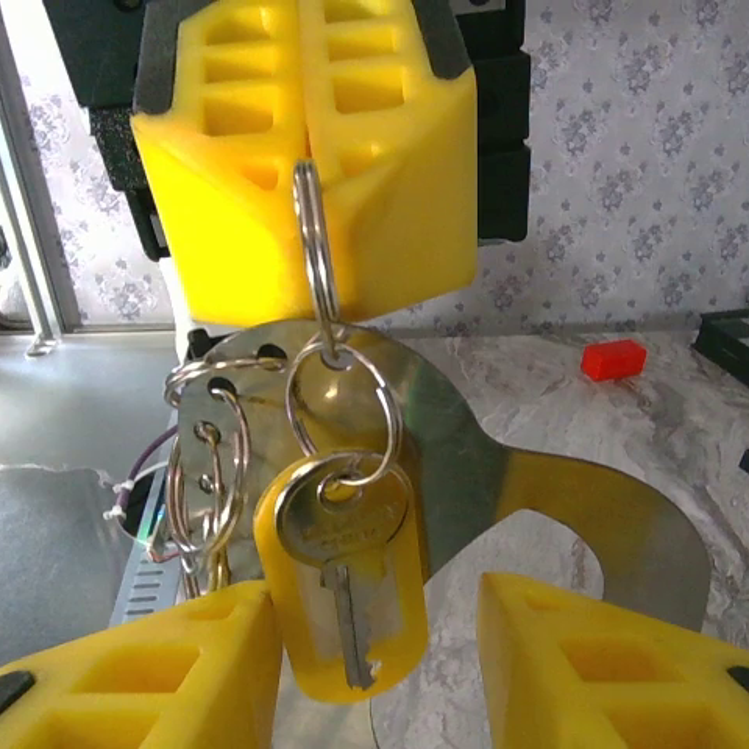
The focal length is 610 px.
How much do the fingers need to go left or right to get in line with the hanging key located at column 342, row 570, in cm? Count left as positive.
0.5
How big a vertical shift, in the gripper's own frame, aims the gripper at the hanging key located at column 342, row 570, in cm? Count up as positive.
1.0
